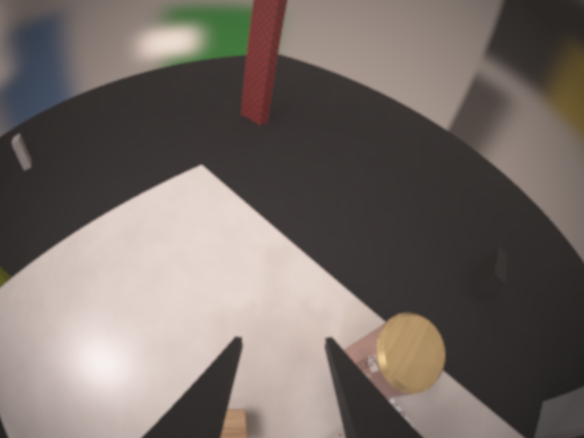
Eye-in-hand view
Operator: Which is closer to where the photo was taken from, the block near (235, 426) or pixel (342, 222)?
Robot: The block near (235, 426), by the look of it.
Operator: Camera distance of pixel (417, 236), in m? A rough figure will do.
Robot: That's 1.47 metres.
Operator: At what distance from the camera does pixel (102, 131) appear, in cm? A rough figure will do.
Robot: Roughly 170 centimetres from the viewpoint.
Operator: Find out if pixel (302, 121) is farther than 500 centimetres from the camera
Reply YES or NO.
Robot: NO
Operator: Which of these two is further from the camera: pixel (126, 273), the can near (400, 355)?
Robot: Pixel (126, 273) is more distant.
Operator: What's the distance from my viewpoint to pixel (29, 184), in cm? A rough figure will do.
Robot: The camera is 113 centimetres from pixel (29, 184).
